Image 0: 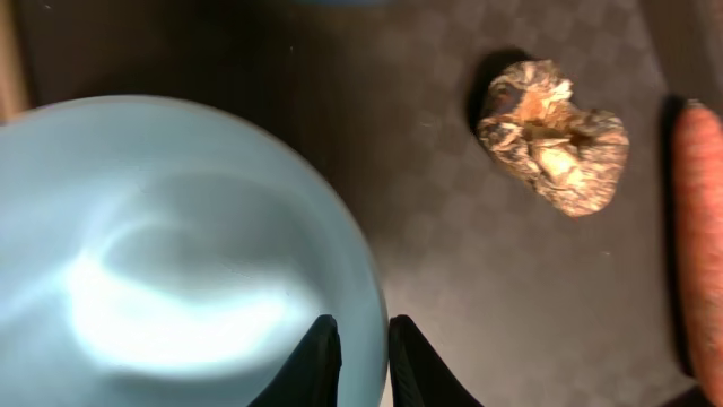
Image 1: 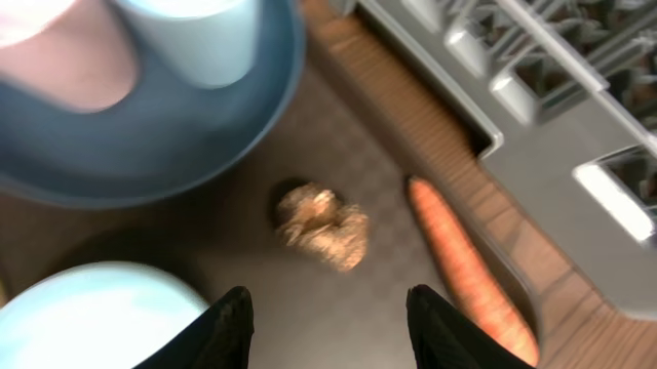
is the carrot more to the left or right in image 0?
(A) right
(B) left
(A) right
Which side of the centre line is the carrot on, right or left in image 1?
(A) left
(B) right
(B) right
